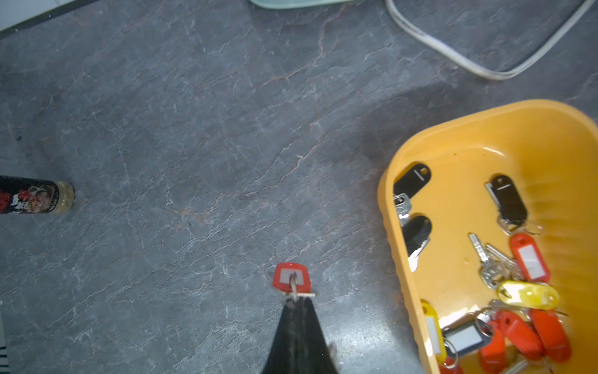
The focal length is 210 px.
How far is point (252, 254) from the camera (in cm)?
23.7
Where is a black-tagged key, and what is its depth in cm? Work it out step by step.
Location: (466, 338)
Edges: (447, 346), (491, 330)
Span in the image = √((491 − 447)² + (346 − 330)²) = 47 px
True span ≈ 4.5 cm
Distance = focal length × true span / span in the image = 210 × 4.5 / 47 = 20.1 cm
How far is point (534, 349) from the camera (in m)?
0.20
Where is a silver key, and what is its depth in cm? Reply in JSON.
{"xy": [511, 265], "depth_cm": 21.0}
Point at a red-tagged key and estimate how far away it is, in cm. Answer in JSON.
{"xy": [524, 247], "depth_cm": 20.8}
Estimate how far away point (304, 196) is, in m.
0.24
